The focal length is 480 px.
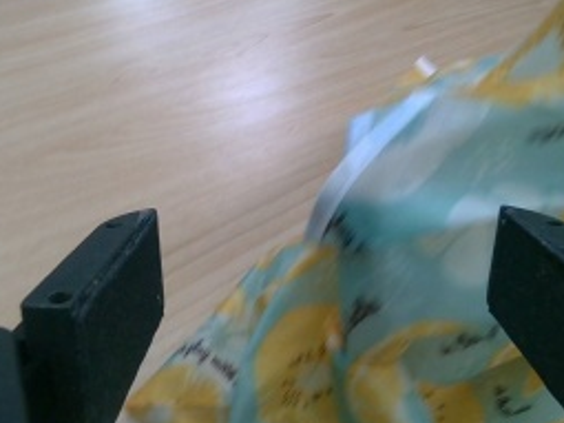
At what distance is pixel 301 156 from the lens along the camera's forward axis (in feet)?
0.966

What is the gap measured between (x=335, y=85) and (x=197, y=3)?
0.532 ft

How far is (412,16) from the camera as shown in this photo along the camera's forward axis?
0.428m

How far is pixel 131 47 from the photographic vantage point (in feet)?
1.199

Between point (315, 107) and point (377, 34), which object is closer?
point (315, 107)

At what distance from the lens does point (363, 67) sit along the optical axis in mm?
367

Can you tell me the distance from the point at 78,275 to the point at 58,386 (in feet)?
0.052

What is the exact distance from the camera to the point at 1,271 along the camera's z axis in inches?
8.88

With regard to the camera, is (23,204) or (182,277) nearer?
(182,277)

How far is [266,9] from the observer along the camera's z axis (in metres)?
0.420

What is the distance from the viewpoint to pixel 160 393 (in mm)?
174

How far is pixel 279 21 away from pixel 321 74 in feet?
0.275

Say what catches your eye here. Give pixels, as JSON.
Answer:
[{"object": "cloth", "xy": [472, 153]}]

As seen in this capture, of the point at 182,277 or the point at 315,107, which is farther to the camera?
the point at 315,107

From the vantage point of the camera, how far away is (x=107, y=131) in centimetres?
29.8

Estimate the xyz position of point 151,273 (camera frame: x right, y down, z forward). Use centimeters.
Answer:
(-2.6, 1.2, 9.5)

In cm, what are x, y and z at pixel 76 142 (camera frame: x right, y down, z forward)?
(-12.5, -4.2, 28.9)

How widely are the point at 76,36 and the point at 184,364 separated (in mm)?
302
